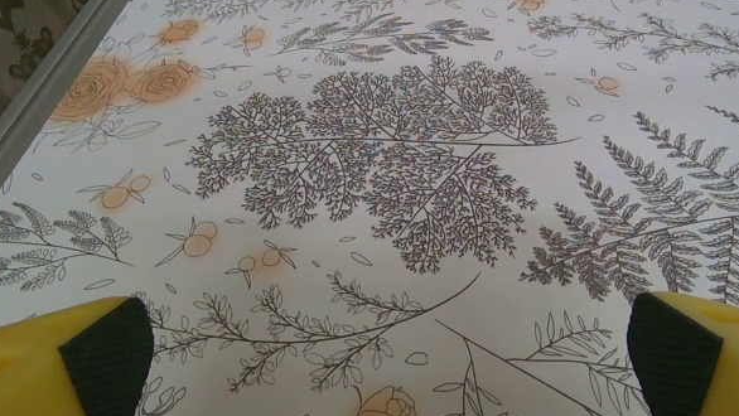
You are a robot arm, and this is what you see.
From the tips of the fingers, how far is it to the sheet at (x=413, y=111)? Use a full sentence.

The distance separating the sheet at (x=413, y=111) from the fingertips is 13.2 cm.

